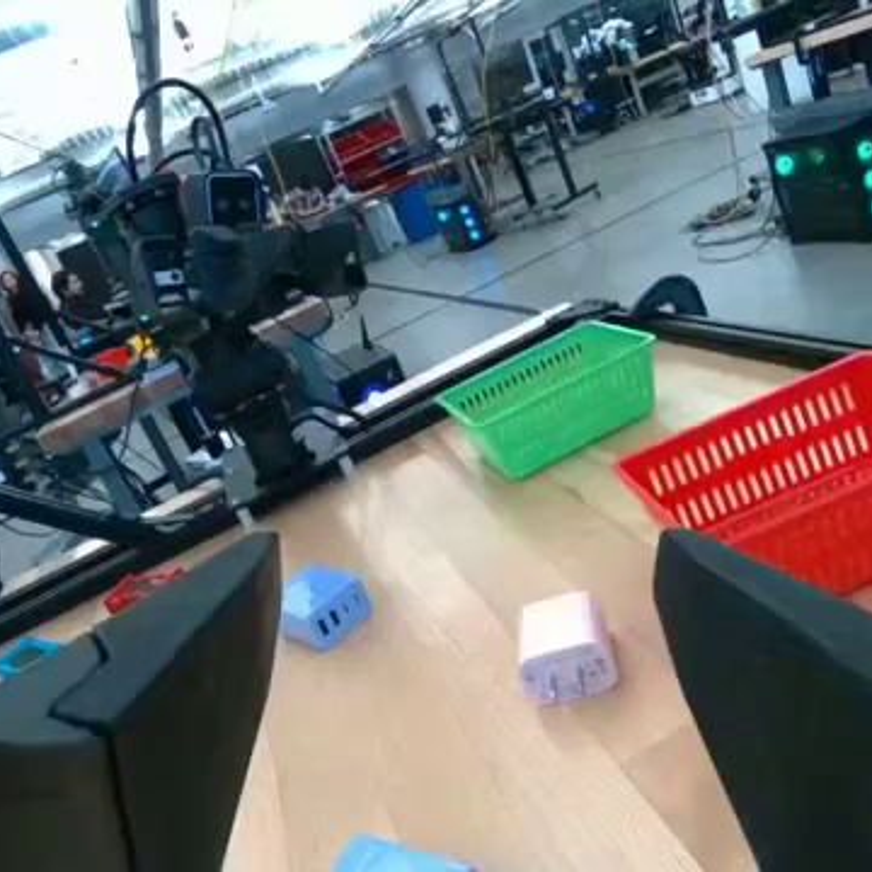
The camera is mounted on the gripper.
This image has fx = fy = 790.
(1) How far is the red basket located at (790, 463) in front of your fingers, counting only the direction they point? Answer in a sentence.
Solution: The gripper's remaining advance to be level with the red basket located at (790, 463) is 29.3 centimeters.
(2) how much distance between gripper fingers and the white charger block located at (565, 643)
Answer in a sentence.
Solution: From the fingertips, the distance to the white charger block located at (565, 643) comes to 26.3 centimeters.
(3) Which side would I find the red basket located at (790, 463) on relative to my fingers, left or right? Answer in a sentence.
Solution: To center on the red basket located at (790, 463), the arm must translate right.
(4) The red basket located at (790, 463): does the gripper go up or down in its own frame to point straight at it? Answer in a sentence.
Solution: In the gripper's own frame, pointing straight at the red basket located at (790, 463) requires the gripper to move down.
